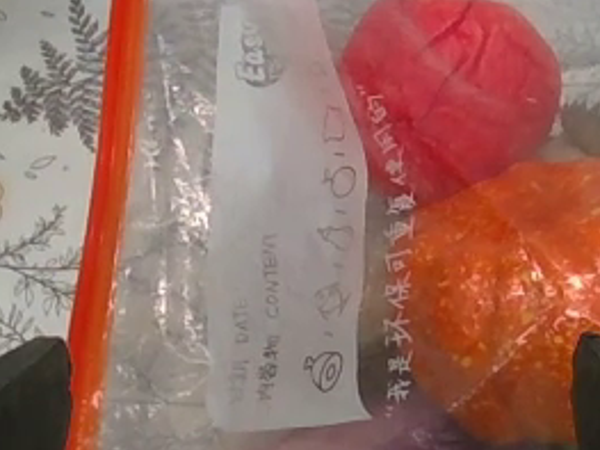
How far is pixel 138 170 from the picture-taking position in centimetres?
31.4

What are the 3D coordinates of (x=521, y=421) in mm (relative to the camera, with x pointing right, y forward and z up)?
(49, 195, -43)

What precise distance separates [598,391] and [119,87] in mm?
176

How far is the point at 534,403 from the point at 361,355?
4.3 cm

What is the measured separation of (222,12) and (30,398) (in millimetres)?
210

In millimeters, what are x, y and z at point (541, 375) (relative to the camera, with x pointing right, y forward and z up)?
(51, 187, -32)

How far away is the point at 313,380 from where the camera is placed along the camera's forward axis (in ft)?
0.726

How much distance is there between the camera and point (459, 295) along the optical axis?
196 millimetres

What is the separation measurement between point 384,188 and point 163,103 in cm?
11.9

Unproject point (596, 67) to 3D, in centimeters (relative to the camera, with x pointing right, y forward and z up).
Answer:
(9.9, 29.8, 5.3)

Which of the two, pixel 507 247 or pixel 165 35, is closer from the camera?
pixel 507 247

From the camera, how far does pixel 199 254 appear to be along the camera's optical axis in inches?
12.02

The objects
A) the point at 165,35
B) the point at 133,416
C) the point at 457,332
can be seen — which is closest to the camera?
the point at 457,332

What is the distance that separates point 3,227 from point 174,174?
0.064 metres

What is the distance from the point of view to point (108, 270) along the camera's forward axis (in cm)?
25.3

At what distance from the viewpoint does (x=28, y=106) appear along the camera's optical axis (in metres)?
0.326

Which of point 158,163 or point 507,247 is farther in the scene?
point 158,163

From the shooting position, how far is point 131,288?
306 millimetres

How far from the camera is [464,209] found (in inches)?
8.25

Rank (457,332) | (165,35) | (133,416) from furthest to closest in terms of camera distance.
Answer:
(165,35), (133,416), (457,332)

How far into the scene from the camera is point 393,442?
22.5 centimetres

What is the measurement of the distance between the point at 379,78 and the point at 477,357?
0.269 feet
